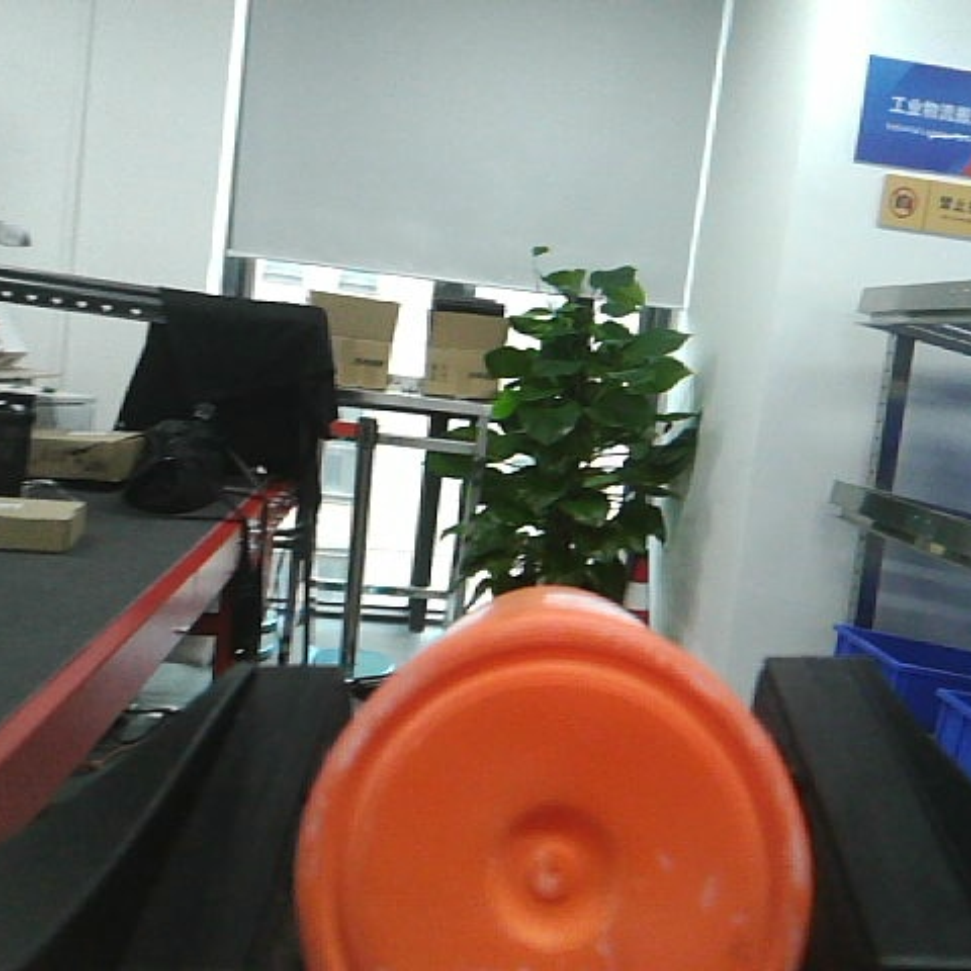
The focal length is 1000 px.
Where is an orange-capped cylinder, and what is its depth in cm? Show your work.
Position in the image: (555, 838)
Edge pixels: (316, 778), (789, 778)
Span in the image = 789 - 316 = 473 px
Physical span ≈ 4.1 cm
Depth = focal length * physical span / span in the image = 1000 * 4.1 / 473 = 8.7 cm
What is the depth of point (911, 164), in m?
2.76
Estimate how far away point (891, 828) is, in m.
0.08
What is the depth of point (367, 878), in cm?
8.4
